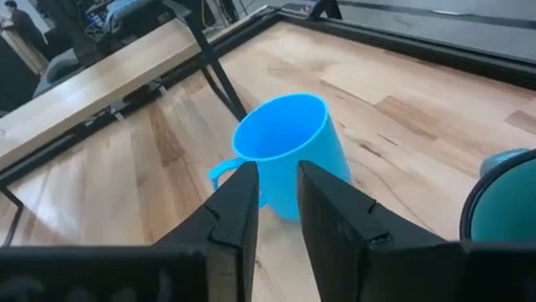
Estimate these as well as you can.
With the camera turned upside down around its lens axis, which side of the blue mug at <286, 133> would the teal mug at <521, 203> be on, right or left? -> Left.
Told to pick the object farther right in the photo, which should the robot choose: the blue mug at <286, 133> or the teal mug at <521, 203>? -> The teal mug.
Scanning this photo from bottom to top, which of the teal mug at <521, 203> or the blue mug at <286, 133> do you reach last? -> The blue mug.
